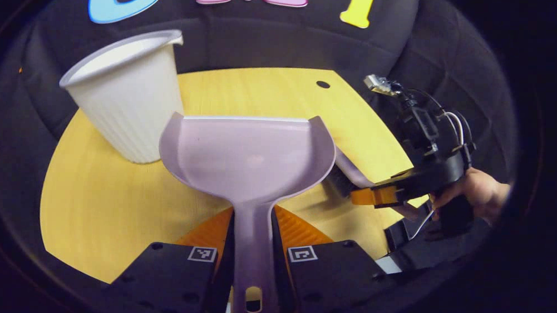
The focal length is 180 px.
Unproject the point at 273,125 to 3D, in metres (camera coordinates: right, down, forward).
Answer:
(-0.005, -0.039, 0.196)

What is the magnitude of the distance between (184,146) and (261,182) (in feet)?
0.294

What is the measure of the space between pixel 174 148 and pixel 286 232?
0.137 meters

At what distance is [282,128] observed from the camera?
0.198 meters

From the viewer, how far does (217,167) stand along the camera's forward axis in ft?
0.538

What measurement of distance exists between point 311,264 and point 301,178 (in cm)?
11.1

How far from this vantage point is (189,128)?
0.173 metres

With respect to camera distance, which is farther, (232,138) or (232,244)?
(232,138)

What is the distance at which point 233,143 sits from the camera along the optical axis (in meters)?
0.178

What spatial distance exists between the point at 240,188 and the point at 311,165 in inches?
3.04

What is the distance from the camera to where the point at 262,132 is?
0.626 feet

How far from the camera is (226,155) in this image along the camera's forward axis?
0.171 m

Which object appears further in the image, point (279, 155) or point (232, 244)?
point (279, 155)

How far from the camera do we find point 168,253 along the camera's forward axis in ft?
0.214

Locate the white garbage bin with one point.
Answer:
[129, 97]

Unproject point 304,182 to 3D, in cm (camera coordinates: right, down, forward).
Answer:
(2.5, 2.8, 17.0)

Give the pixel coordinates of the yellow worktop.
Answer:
(107, 208)

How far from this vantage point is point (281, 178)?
0.571 ft
